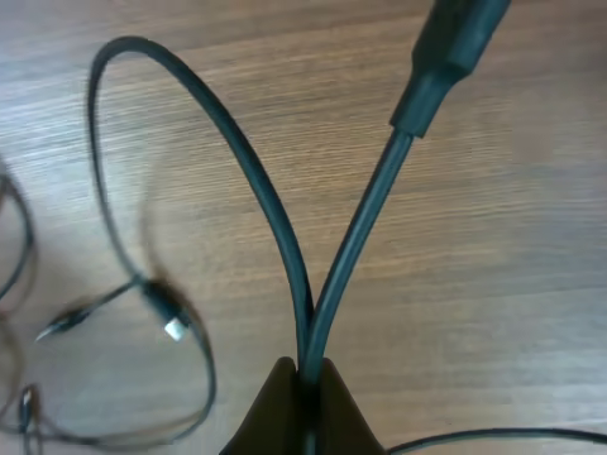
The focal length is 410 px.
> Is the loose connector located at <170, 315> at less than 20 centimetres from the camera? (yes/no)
No.
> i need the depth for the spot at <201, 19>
It's roughly 24.0 centimetres from the lens.
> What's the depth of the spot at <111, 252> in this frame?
About 27.1 centimetres from the camera.
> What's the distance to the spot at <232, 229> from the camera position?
Depth: 26.3 centimetres.
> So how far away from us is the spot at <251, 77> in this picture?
Around 24.5 centimetres.
